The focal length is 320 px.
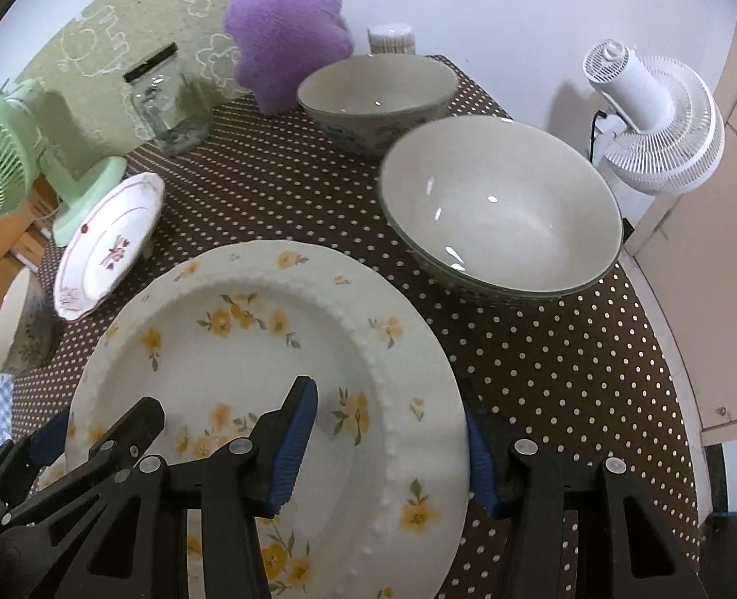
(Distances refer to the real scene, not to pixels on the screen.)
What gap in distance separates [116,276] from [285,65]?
0.881ft

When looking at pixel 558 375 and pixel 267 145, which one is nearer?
pixel 558 375

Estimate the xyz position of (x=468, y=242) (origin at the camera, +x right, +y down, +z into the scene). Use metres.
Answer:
(0.059, -0.034, 0.180)

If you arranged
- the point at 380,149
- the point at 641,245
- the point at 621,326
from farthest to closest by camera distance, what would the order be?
the point at 641,245 → the point at 380,149 → the point at 621,326

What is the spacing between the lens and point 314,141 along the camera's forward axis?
282mm

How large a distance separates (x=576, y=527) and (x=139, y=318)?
0.886 feet

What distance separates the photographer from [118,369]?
0.430 feet

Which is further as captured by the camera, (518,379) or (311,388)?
(518,379)

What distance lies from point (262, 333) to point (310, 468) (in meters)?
0.067

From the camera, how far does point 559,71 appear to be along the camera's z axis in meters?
0.405

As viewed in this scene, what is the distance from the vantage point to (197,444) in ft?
0.433

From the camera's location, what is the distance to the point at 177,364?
0.484 ft

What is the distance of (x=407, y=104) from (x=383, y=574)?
1.000 feet

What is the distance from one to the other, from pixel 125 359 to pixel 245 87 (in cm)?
32.4

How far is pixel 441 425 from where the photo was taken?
0.300 ft

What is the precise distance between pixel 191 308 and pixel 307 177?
159mm

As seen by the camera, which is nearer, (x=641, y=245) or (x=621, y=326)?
(x=621, y=326)

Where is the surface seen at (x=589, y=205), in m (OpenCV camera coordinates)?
(0.119, -0.052, 0.136)

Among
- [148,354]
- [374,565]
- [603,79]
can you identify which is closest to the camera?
[374,565]

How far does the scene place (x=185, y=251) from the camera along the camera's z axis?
0.239 meters

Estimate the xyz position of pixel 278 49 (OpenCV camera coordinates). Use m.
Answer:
(-0.099, -0.269, 0.254)

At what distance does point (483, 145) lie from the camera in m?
0.167

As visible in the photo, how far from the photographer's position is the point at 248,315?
147mm
